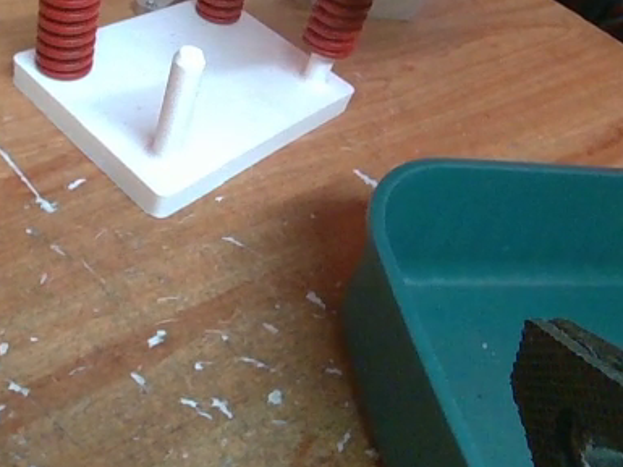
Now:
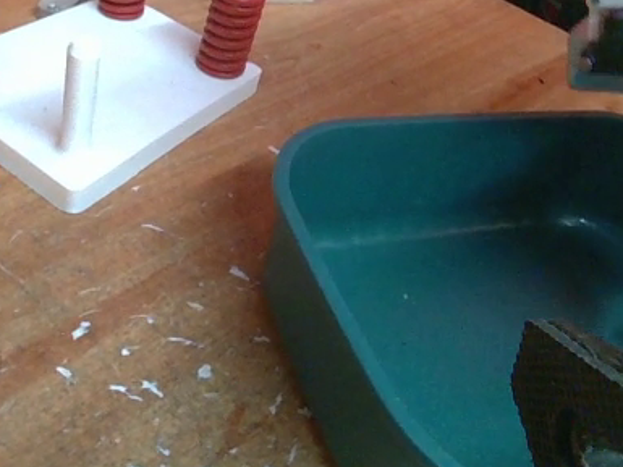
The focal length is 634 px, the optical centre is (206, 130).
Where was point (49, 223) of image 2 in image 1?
[133, 225]
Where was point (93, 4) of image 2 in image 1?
[190, 4]
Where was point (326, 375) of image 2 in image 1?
[403, 425]
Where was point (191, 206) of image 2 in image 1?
[273, 223]
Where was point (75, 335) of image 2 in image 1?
[151, 342]
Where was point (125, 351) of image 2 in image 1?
[198, 365]
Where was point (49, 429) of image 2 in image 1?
[120, 434]
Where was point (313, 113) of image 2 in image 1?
[401, 139]
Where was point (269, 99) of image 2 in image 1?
[357, 120]
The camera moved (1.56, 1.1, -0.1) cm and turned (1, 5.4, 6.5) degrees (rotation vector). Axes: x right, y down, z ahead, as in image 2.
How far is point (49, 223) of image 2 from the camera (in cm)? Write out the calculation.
Match in image 1: (133, 225)
Lens distortion: small
Corrected for the turn = (133, 225) rotated by (-1, -5.4, -6.5) degrees = (84, 249)
Parallax in x = 84 − 49 = 35 px
Pixels from centre = 84 − 206 = -122 px
Depth = (focal length × move right − pixels from centre × move ahead) ÷ parallax = (634 × 1.56 − (-122) × (-0.1)) ÷ 35 = (989.04 − 12.2) ÷ 35 = 976.84 ÷ 35 = 27.9 cm
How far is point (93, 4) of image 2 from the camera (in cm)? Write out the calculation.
Match in image 1: (190, 4)
Lens distortion: small
Corrected for the turn = (190, 4) rotated by (-1, -5.4, -6.5) degrees = (117, 21)
Parallax in x = 117 − 93 = 24 px
Pixels from centre = 117 − 206 = -89 px
Depth = (focal length × move right − pixels from centre × move ahead) ÷ parallax = (634 × 1.56 − (-89) × (-0.1)) ÷ 24 = (989.04 − 8.9) ÷ 24 = 980.14 ÷ 24 = 40.8 cm
